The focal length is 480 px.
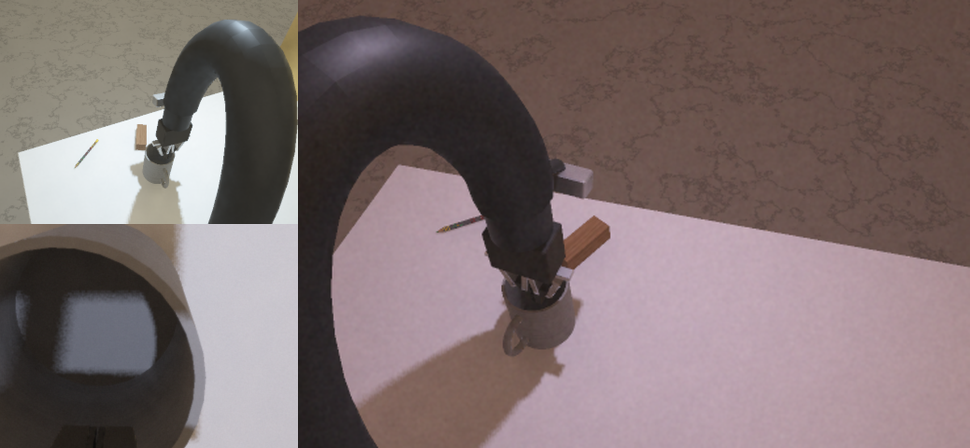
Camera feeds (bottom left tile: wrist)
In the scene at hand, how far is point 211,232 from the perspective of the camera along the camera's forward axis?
0.685 ft

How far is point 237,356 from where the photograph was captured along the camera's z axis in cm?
22.5

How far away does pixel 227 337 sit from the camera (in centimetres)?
22.3

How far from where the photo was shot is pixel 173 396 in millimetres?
166

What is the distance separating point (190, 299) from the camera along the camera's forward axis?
21.7 cm
